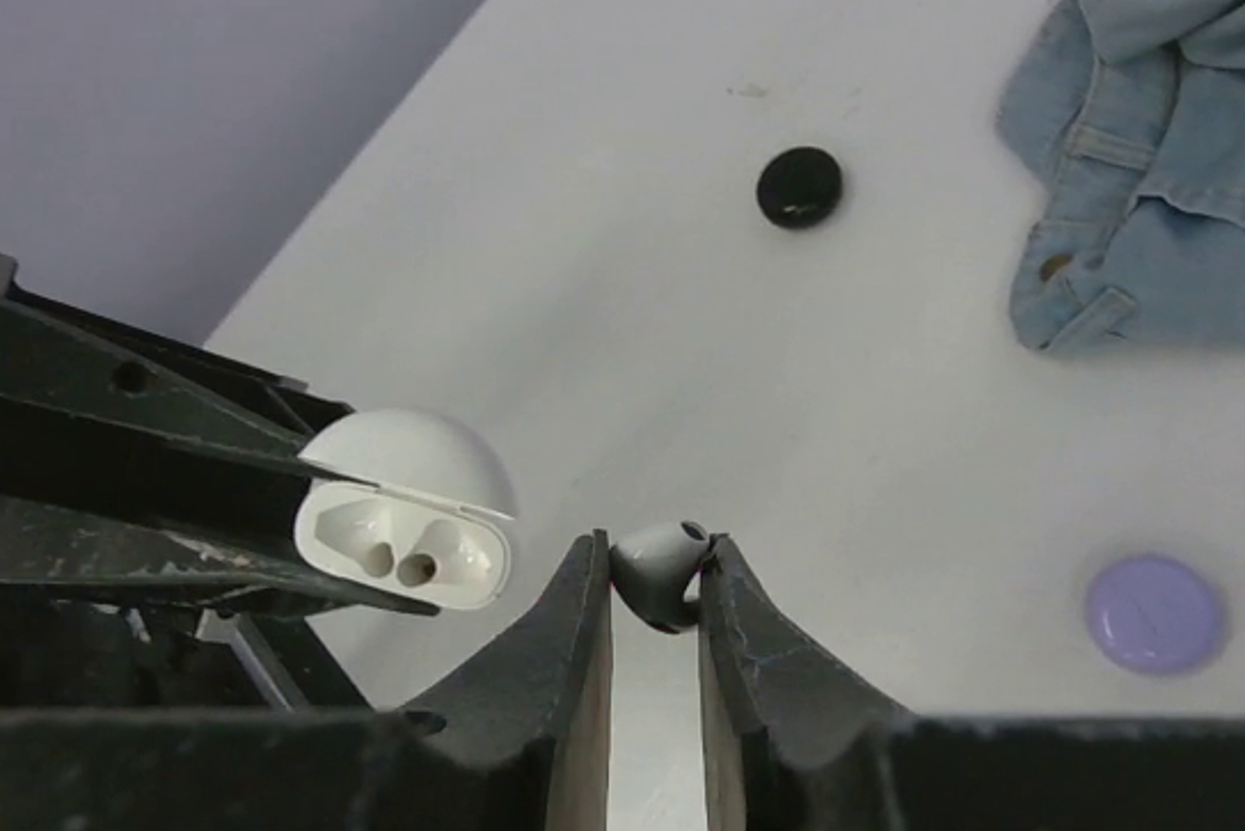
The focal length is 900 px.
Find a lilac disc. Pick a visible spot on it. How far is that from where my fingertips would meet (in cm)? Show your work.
Where the fingertips would meet: at (659, 552), depth ~ 14.9 cm
Lilac disc: at (1156, 619), depth ~ 35.7 cm
Forward = object depth - fingertip depth = 35.7 - 14.9 = 20.8 cm
Right of the fingertips ~ 19.8 cm
Down from the fingertips ~ 5.1 cm
Straight-line distance = sqrt(forward**2 + right**2 + down**2) = sqrt(20.8**2 + 19.8**2 + 5.1**2) = 29.2 cm
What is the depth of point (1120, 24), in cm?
40.2
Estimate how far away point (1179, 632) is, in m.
0.352
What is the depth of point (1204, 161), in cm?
39.6
